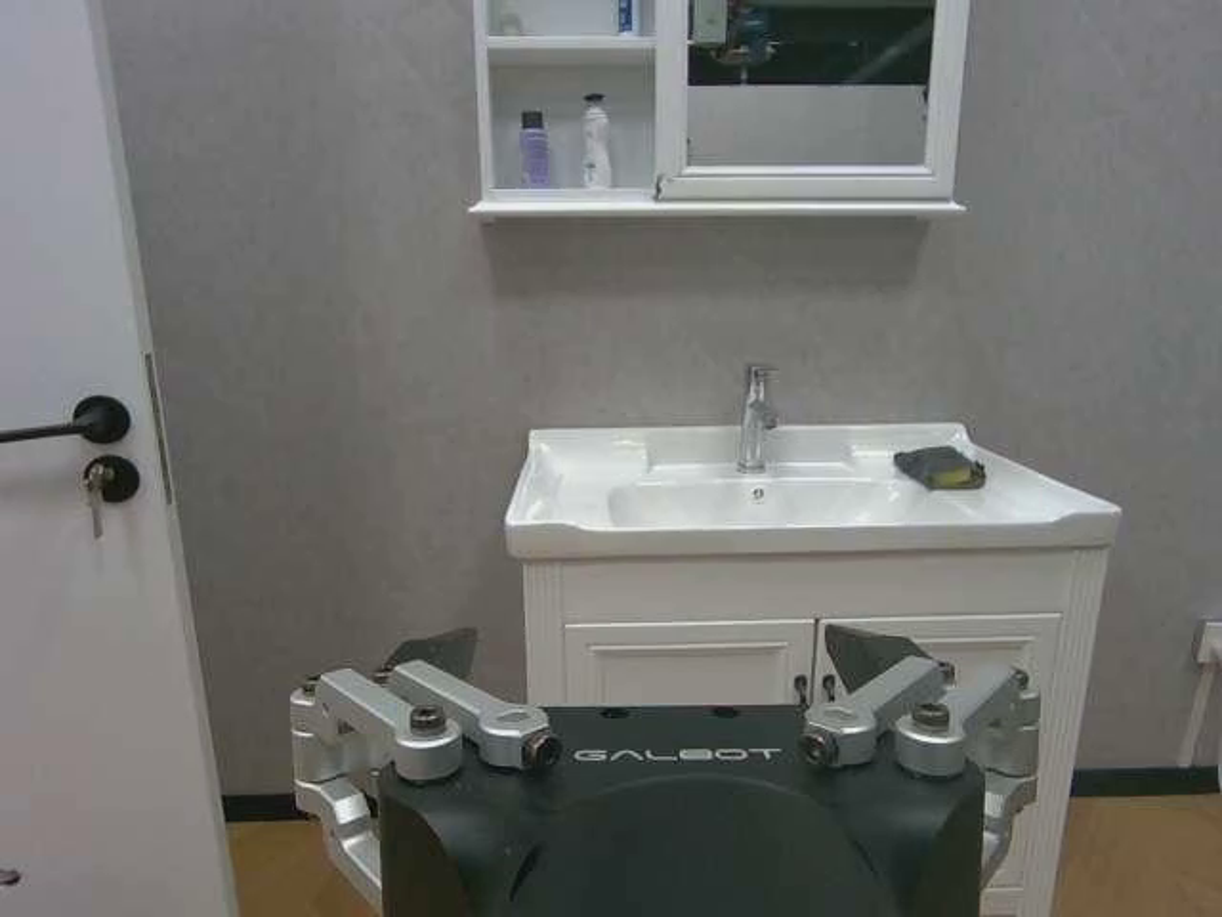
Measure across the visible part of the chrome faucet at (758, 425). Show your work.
True size ≈ 18.9 cm
Opposite edges: (755, 472), (764, 365)
Apparent size = √((764 − 755)² + (472 − 365)²) = 107 px
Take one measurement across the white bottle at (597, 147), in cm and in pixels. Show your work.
True size ≈ 15.2 cm
Opposite edges: (597, 94), (597, 188)
Apparent size = 188 − 94 = 94 px
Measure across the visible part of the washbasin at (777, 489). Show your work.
True size ≈ 79.4 cm
Opposite edges: (513, 494), (1061, 484)
Apparent size = √((1061 − 513)² + (494 − 484)²) = 548 px
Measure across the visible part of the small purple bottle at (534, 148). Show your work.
True size ≈ 11.9 cm
Opposite edges: (533, 111), (536, 187)
Apparent size = √((536 − 533)² + (187 − 111)²) = 76 px
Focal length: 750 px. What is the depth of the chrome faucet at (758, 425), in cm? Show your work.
Distance from the camera = focal length × true size / apparent size = 750 × 18.9 / 107 = 132.5 cm
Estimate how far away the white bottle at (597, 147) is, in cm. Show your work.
Distance from the camera = focal length × true size / apparent size = 750 × 15.2 / 94 = 121.3 cm
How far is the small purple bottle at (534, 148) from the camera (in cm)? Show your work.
Distance from the camera = focal length × true size / apparent size = 750 × 11.9 / 76 = 117.4 cm
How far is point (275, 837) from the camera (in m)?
1.510
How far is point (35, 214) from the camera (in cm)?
76.0
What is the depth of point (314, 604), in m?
1.454
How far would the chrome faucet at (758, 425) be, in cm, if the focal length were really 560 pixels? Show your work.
Distance from the camera = focal length × true size / apparent size = 560 × 18.9 / 107 = 98.9 cm
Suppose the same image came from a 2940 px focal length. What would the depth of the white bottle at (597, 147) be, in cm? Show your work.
Distance from the camera = focal length × true size / apparent size = 2940 × 15.2 / 94 = 475.4 cm
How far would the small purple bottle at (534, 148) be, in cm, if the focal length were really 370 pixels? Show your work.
Distance from the camera = focal length × true size / apparent size = 370 × 11.9 / 76 = 57.9 cm
